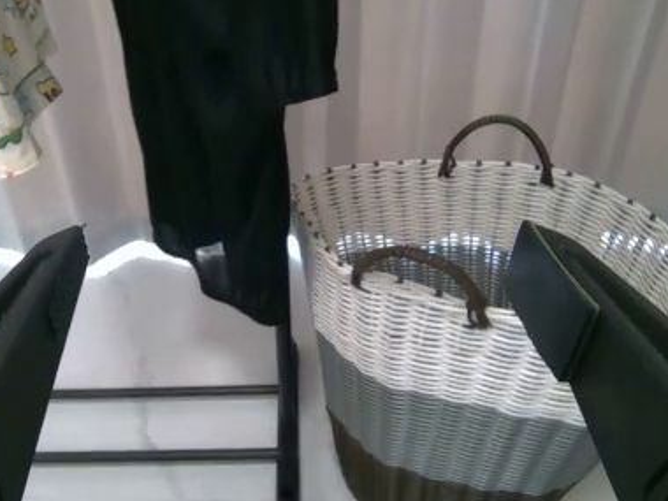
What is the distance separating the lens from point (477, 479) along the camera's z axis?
2.402 ft

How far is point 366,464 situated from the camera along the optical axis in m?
0.814

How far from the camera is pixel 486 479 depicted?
0.728m

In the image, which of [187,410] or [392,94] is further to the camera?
[392,94]

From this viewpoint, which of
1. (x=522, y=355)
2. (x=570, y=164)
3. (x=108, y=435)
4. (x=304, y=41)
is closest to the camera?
(x=304, y=41)

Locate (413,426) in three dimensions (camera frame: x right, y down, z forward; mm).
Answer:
(93, 211, 700)

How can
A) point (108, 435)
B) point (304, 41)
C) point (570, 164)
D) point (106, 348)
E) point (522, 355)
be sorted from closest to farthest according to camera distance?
point (304, 41) → point (522, 355) → point (108, 435) → point (106, 348) → point (570, 164)

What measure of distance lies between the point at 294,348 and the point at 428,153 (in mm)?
561

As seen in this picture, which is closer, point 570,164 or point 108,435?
point 108,435

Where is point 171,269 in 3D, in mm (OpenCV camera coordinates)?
(-400, 46, 1353)

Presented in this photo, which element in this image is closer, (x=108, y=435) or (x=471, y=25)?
(x=108, y=435)

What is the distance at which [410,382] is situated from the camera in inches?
25.98

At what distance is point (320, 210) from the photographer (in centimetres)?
84.6

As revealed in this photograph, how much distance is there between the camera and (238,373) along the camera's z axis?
1.109 m

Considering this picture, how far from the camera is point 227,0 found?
490mm

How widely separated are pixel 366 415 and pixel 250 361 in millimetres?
448

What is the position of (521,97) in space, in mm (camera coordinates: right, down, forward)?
(394, -328, 1284)

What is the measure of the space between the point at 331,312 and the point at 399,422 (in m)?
0.159

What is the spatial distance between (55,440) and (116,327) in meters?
0.293

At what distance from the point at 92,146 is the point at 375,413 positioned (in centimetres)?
91.1

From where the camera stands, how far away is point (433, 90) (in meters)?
1.268

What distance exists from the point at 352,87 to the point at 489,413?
0.816 metres

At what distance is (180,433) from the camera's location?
98.4cm
